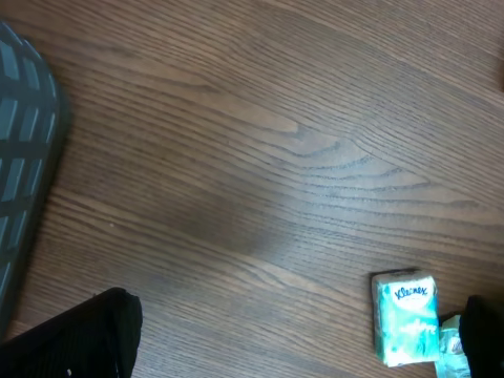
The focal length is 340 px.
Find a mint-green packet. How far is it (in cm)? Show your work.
Position in the image: (404, 290)
Edge pixels: (374, 321), (436, 317)
Size in the image = √((436 − 374)² + (321 − 317)²) = 62 px
Actual size ≈ 5.3 cm
Depth = focal length × actual size / size in the image = 340 × 5.3 / 62 = 29.1 cm
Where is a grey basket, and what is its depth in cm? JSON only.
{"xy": [15, 114], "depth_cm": 18.5}
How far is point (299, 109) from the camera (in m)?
0.30
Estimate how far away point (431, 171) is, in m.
0.32
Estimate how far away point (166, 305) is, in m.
0.29
